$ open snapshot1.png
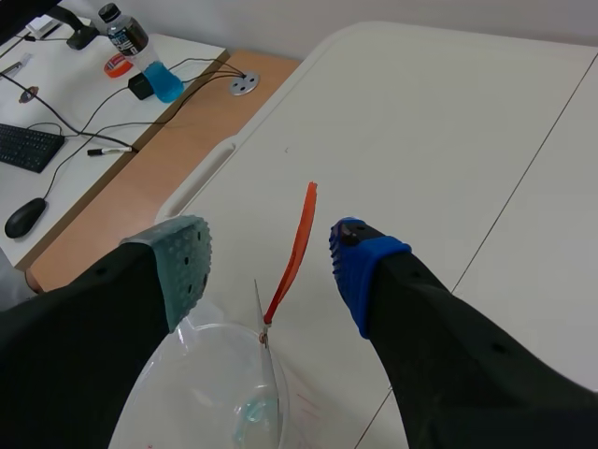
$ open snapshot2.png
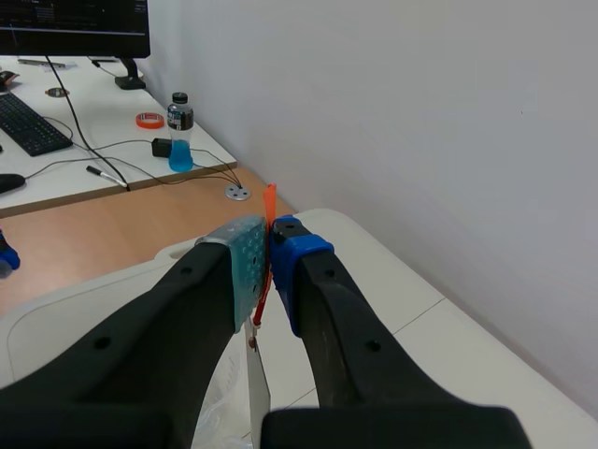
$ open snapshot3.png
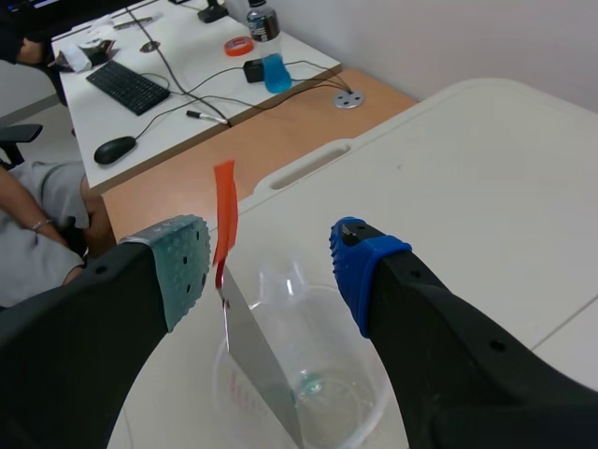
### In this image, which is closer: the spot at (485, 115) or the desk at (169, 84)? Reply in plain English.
Of the spot at (485, 115) and the desk at (169, 84), the shallower in depth is the spot at (485, 115).

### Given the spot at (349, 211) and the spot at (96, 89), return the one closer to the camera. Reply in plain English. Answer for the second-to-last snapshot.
Of the spot at (349, 211) and the spot at (96, 89), the shallower in depth is the spot at (349, 211).

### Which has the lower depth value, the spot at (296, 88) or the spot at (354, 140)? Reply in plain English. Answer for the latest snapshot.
Between the spot at (296, 88) and the spot at (354, 140), the lens is nearest to the spot at (354, 140).

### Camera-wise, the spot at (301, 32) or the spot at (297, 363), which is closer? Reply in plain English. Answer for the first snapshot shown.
Between the spot at (301, 32) and the spot at (297, 363), the lens is nearest to the spot at (297, 363).

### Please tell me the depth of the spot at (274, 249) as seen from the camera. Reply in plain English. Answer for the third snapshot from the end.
The estimated depth of the spot at (274, 249) from the camera is 32.6 centimetres.

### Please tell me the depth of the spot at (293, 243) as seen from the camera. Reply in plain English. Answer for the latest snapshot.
Seen from the camera, the spot at (293, 243) lies at a depth of 35.7 centimetres.

